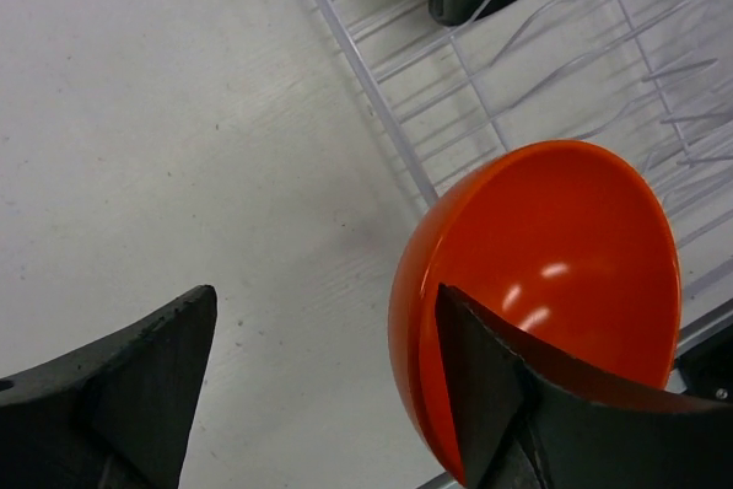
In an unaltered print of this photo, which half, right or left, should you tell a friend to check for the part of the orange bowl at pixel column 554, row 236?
right
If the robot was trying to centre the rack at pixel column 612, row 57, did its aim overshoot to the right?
no
